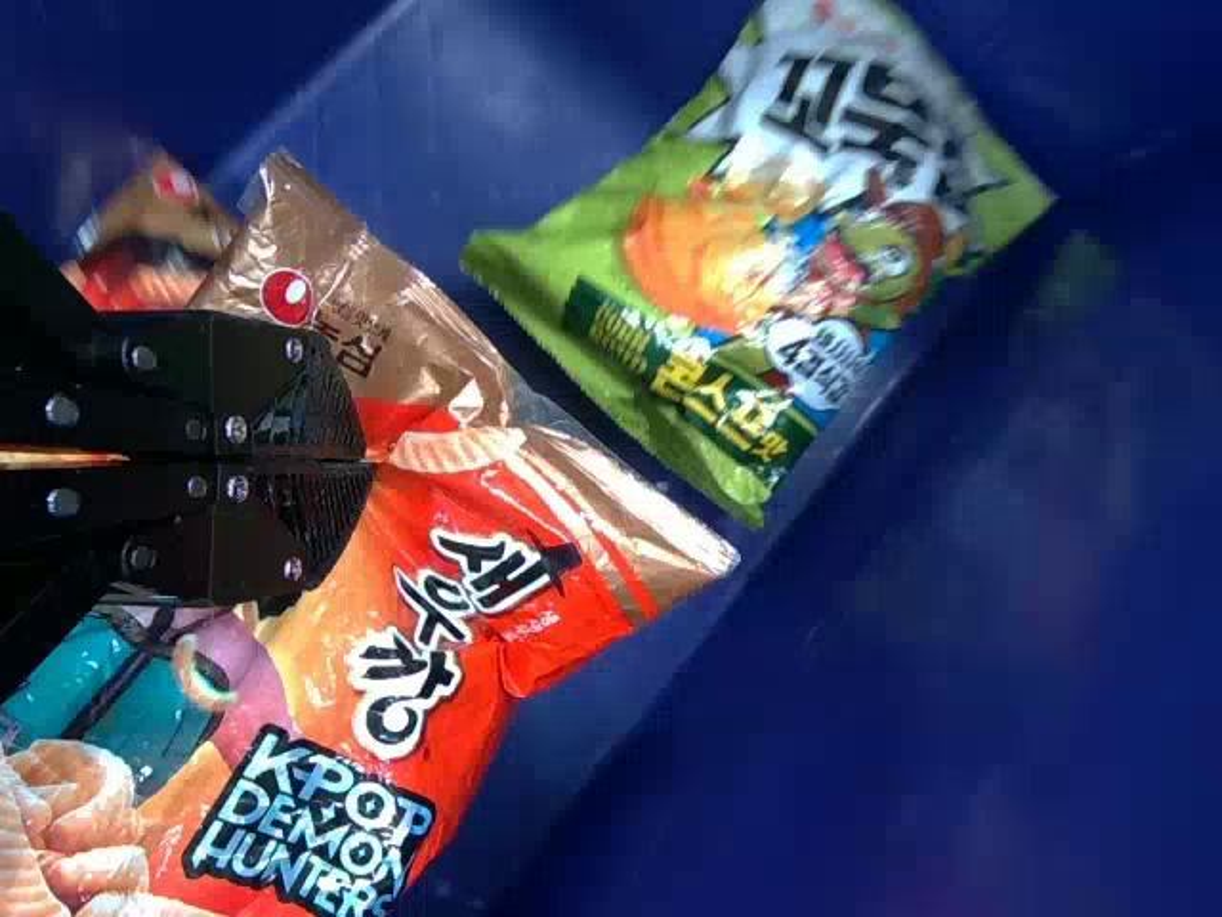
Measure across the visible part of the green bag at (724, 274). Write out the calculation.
Physical span ≈ 21.4 cm
Edge pixels: (595, 401), (940, 66)
Span in the image = √((940 - 595)² + (401 - 66)²) = 481 px
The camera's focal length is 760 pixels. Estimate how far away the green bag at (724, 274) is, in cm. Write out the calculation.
Depth = focal length × physical span / span in the image = 760 × 21.4 / 481 = 33.8 cm
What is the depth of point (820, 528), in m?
0.332
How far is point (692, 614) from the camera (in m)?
0.349
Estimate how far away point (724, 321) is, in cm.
32.1
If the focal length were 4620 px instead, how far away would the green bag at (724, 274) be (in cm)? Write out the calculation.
Depth = focal length × physical span / span in the image = 4620 × 21.4 / 481 = 205.5 cm
